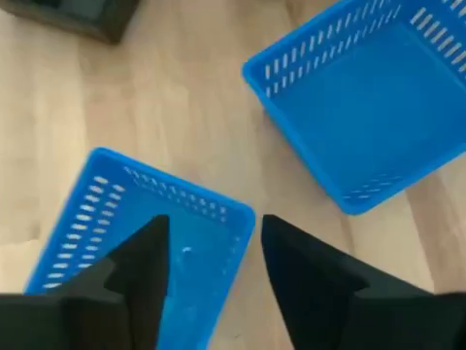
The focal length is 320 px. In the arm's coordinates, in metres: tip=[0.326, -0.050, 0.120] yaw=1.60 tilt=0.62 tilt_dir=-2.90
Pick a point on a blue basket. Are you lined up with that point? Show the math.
Blue basket: pixel (374, 83)
Going straight down, the gripper lands at: (228, 247)
Gap right in the image ≈ 0.114 m
Gap up in the image ≈ 0.119 m
Image right, in the arm's axes = (cos(yaw), sin(yaw)) = (cos(1.60), sin(1.60)) = (-0.029, 1.000)
Image up, in the arm's axes = (-sin(yaw), cos(yaw)) = (-1.000, -0.029)
Move = gap right × image right + gap up × image up = 0.114 × (-0.029, 1.000) + 0.119 × (-1.000, -0.029) = (-0.122, 0.111) m
Target = tip + move = (0.326, -0.050) + (-0.122, 0.111) = (0.204, 0.061) m
Distance to move = √((-0.122)² + 0.111²) = 0.165 m
Lined up (within 0.02 m)? 0.165 ≥ 0.02, so no
